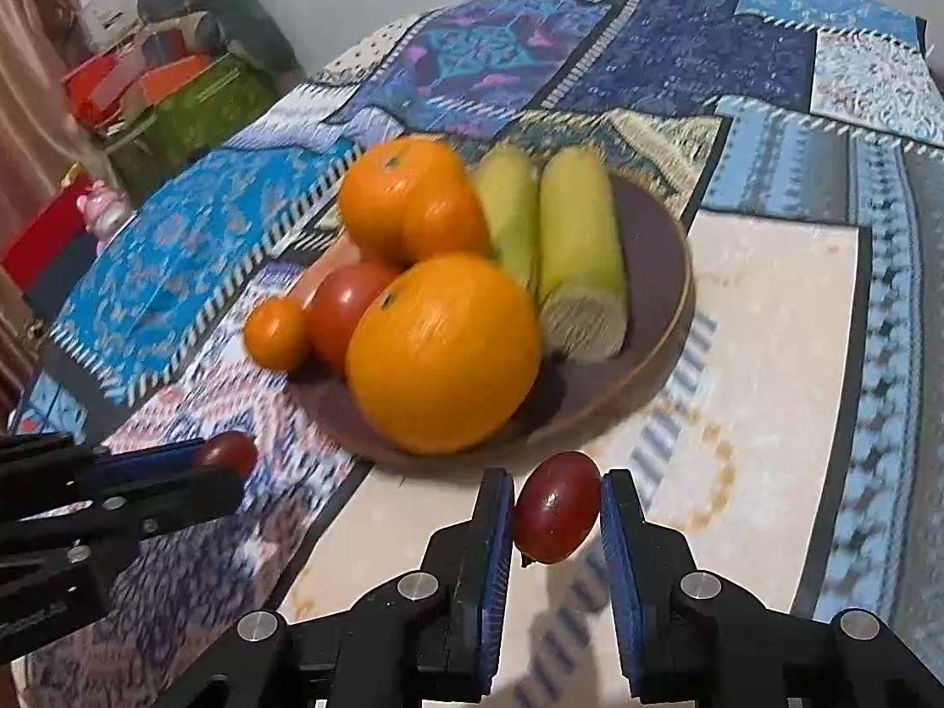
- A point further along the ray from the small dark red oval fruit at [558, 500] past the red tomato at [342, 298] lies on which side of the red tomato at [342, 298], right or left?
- Left.
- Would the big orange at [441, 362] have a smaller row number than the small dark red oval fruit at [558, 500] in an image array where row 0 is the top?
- Yes.
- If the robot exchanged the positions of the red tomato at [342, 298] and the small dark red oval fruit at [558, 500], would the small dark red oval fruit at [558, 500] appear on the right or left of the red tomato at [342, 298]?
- Left.
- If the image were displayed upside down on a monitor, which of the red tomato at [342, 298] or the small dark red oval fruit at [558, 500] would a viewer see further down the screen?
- The red tomato.
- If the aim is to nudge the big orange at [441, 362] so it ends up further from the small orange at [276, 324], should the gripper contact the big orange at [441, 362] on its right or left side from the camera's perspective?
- Left.
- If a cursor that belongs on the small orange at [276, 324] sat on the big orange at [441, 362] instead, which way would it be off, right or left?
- Right.
